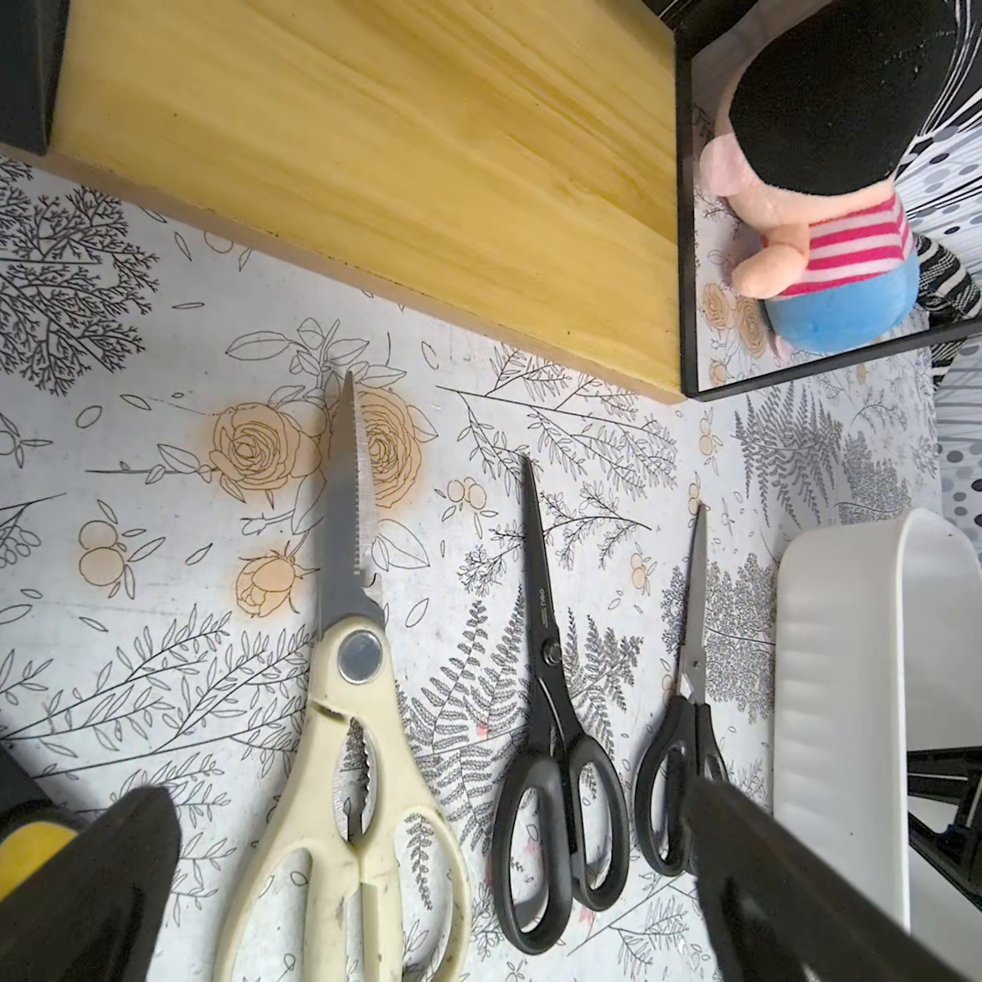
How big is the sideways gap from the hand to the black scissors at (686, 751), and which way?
12.8 centimeters to the right

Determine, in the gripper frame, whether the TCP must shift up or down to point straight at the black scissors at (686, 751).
down

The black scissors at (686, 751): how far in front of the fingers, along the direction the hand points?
approximately 12.3 centimeters

